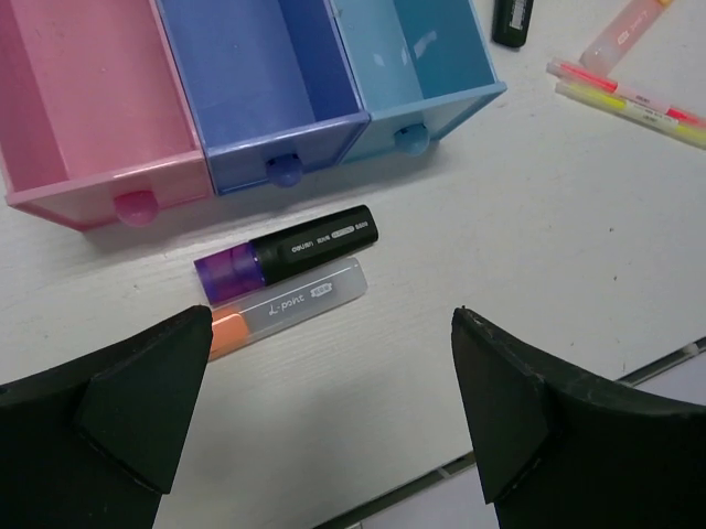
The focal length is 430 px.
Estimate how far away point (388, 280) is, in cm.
26.8
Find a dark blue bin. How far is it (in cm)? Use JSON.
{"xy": [278, 110], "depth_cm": 25.5}
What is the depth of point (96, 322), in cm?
22.9
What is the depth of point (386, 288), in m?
0.267
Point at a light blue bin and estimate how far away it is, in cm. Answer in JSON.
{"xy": [425, 76], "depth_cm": 27.0}
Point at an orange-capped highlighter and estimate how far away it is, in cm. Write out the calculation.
Pixel: (298, 300)
Edges: (273, 286), (291, 327)
Size in the image = √((291 − 273)² + (327 − 286)²) = 45 px
True size ≈ 2.5 cm
Distance from the camera = focal length × true size ÷ size in the image = 430 × 2.5 ÷ 45 = 23.9 cm
